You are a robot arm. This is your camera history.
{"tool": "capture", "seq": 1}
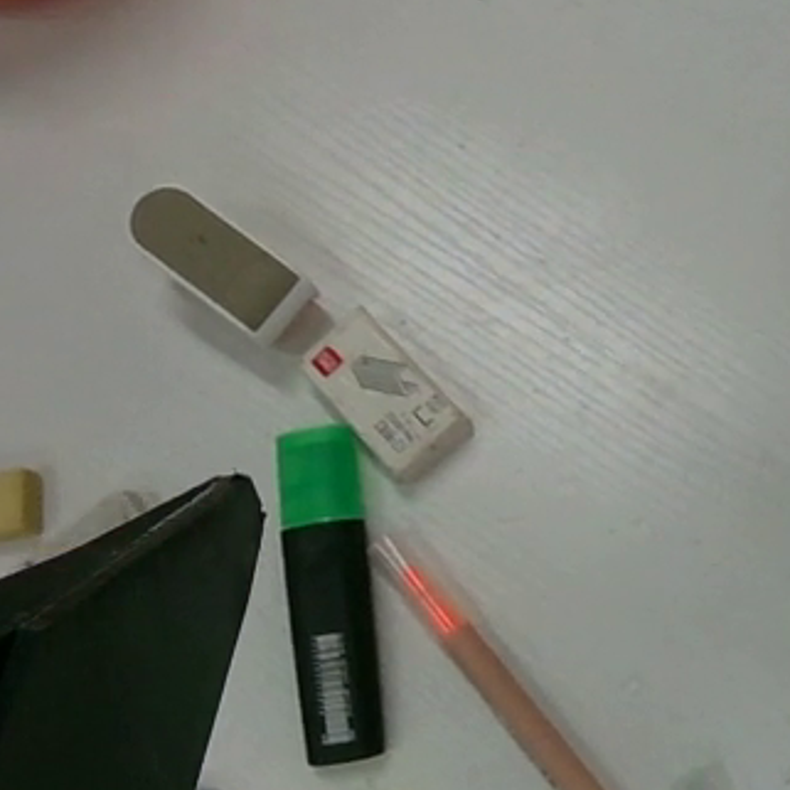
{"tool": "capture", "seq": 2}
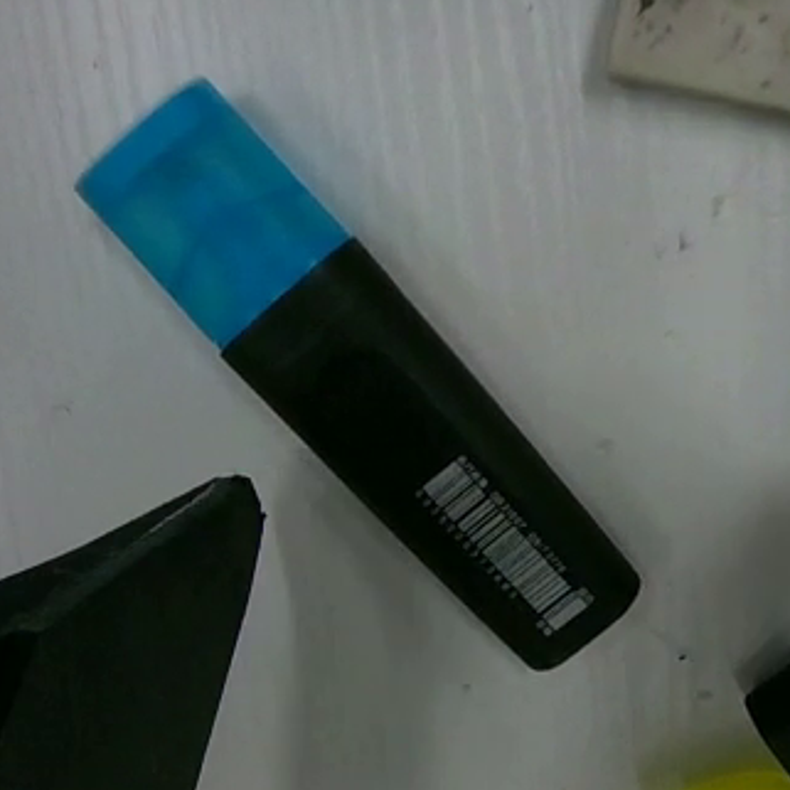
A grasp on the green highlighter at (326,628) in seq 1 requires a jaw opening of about 1.0 inches.
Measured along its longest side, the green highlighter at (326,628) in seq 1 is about 4.0 inches.
